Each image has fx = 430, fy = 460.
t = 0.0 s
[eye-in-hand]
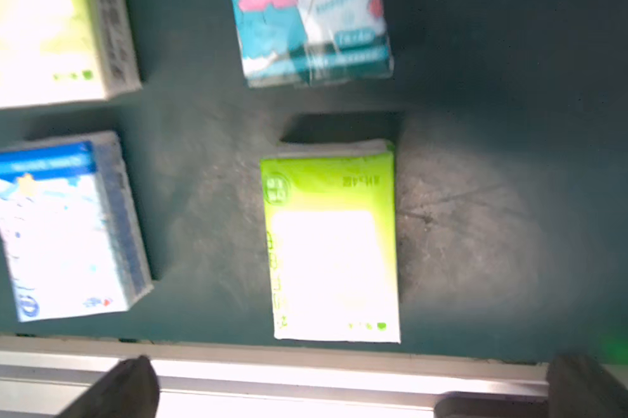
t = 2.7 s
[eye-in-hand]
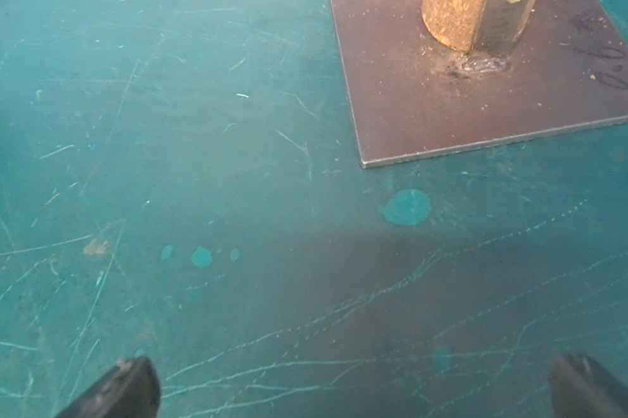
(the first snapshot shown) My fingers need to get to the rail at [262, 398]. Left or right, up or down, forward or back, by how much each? left: 1.7 inches, down: 4.6 inches, forward: 3.1 inches
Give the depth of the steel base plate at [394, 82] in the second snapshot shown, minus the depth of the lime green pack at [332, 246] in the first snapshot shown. 2.0 inches
